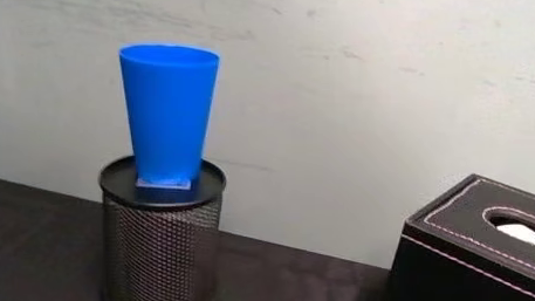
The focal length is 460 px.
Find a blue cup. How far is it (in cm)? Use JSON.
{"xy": [169, 79], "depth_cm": 26.6}
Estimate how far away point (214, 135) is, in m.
0.692
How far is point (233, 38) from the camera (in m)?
0.623
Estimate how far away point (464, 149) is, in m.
0.594
